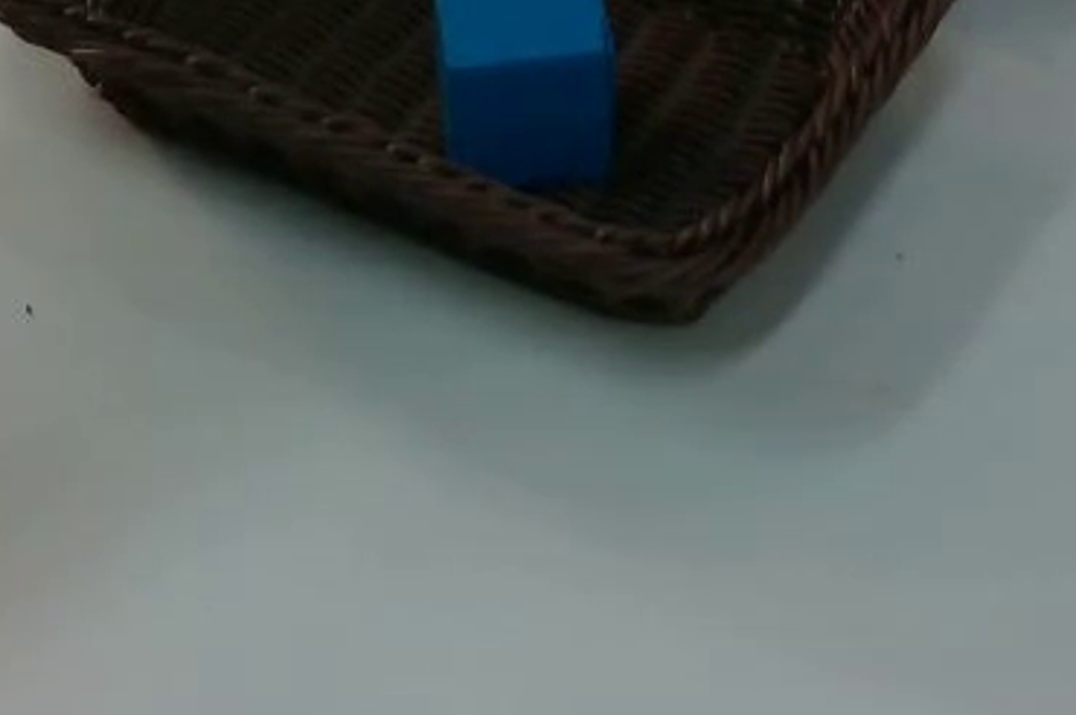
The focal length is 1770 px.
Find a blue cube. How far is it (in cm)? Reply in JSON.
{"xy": [530, 56], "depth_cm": 52.6}
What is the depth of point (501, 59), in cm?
52.6
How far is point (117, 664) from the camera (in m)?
0.47
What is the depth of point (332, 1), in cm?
63.4
